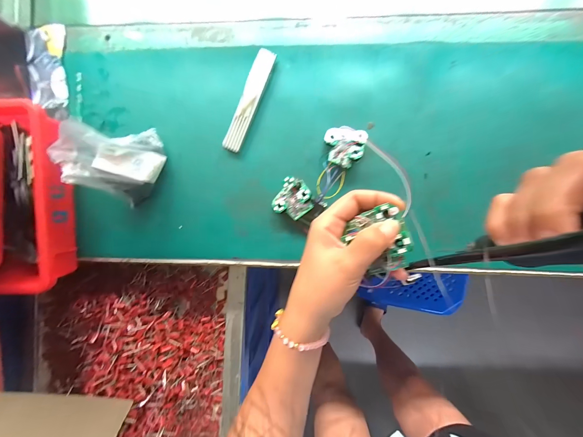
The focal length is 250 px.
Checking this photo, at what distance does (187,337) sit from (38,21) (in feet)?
1.732

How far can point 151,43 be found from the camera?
0.345 metres

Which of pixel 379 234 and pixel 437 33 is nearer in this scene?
pixel 379 234

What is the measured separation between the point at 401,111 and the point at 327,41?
0.136m

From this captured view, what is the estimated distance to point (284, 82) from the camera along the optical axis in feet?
1.118

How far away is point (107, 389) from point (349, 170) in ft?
1.571

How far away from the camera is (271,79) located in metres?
0.339

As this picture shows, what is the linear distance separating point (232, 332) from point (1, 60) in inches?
22.37

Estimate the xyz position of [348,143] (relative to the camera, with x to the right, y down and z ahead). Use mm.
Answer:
(77, -100, 331)

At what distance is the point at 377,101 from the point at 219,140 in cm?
22.6

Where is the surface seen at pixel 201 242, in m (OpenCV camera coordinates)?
(-0.134, 0.036, 0.370)

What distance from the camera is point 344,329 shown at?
1.036 m

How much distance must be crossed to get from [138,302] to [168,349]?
0.312 ft

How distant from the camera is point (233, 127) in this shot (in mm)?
340

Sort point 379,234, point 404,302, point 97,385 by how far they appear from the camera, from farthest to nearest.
point 404,302 > point 97,385 > point 379,234

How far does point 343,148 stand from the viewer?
332 millimetres

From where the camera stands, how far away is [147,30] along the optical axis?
347 mm

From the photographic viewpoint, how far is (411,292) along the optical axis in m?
0.637

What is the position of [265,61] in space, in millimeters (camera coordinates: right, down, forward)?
(-34, -209, 331)

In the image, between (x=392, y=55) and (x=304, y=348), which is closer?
(x=304, y=348)

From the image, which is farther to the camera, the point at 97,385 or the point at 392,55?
the point at 97,385

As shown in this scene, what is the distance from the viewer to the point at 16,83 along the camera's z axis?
0.351 m

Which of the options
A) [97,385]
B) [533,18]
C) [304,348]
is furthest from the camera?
[97,385]
